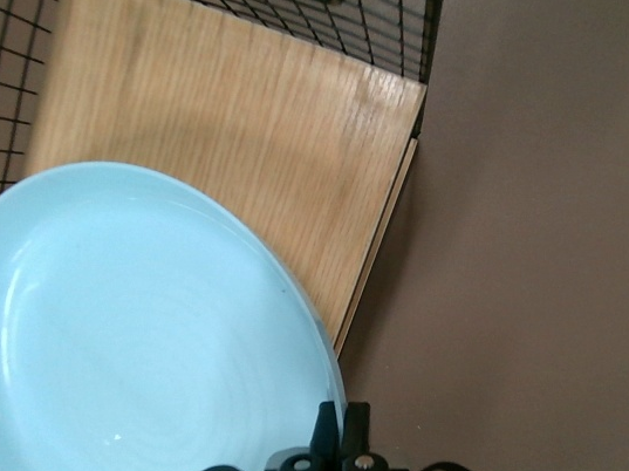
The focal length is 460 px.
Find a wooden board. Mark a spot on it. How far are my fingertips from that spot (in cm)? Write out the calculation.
Where the fingertips would meet: pixel (344, 427), depth ≈ 16.4 cm
Wooden board: pixel (289, 130), depth ≈ 17.9 cm
Ahead = object depth - fingertip depth = 17.9 - 16.4 = 1.5 cm
Right of the fingertips ≈ -2.3 cm
Down from the fingertips ≈ -11.2 cm
Total distance = √(ahead² + right² + down²) = √(1.5² + (-2.3)² + (-11.2)²) = 11.5 cm
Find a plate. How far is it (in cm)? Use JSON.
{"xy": [166, 354], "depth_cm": 18.2}
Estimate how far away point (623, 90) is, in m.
0.319
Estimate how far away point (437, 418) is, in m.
0.363
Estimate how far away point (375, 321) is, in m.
0.355
